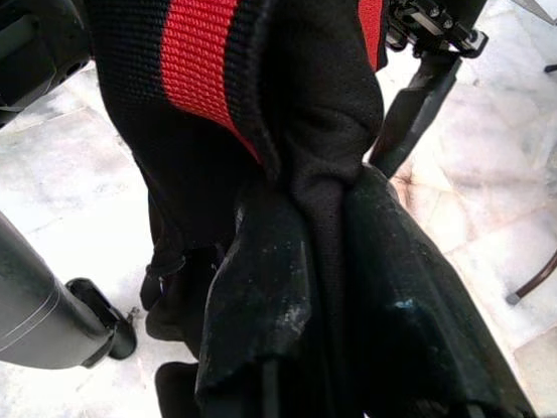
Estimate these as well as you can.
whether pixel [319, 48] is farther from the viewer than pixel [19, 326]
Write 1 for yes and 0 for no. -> 0
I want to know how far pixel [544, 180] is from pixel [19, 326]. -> 124.8cm.
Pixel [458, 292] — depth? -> 6.6cm.
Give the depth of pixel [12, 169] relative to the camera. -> 84.3cm.
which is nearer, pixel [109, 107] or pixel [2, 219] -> Pixel [109, 107].
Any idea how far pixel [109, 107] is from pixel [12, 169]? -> 92.6cm.
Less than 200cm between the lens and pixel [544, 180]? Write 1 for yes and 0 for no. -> 1
